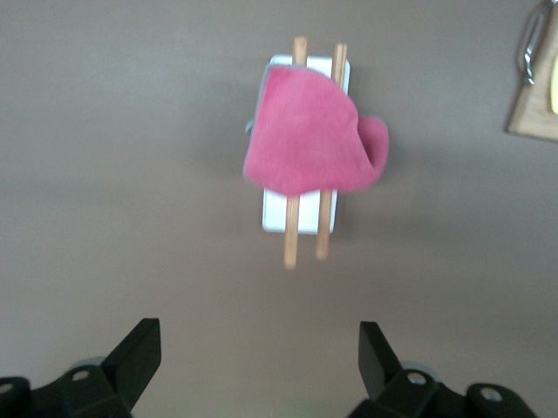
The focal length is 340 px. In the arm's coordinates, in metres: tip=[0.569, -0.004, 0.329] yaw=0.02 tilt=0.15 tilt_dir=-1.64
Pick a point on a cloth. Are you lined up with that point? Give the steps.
Cloth: at (310, 134)
Going straight down, the gripper lands at: (277, 199)
Gap right in the image: about 0.039 m
Gap up in the image: about 0.094 m
Image right, in the arm's axes = (cos(yaw), sin(yaw)) = (cos(0.02), sin(0.02)) = (1.000, 0.020)
Image up, in the arm's axes = (-sin(yaw), cos(yaw)) = (-0.020, 1.000)
Move = gap right * image right + gap up * image up = 0.039 * (1.000, 0.020) + 0.094 * (-0.020, 1.000) = (0.037, 0.095) m
Target = tip + move = (0.569, -0.004) + (0.037, 0.095) = (0.606, 0.091) m
Length of the move = sqrt(0.037^2 + 0.095^2) = 0.102 m
Lined up (within 0.02 m)? 0.102 >= 0.02, so no
